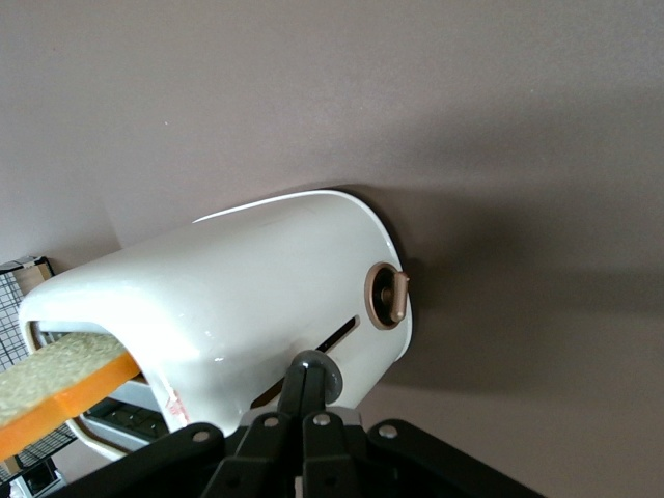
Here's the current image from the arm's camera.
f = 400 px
Q1. Give the depth of the point at (x=377, y=251) relative to the camera. I need it in centimetres.
A1. Approximately 24.1 centimeters

Q2. How far away does the brown dial sit from the point where this was shot (centimetres)? Write "NOT_FOUND" for anything that's not in the picture.
A2. Approximately 23.4 centimeters

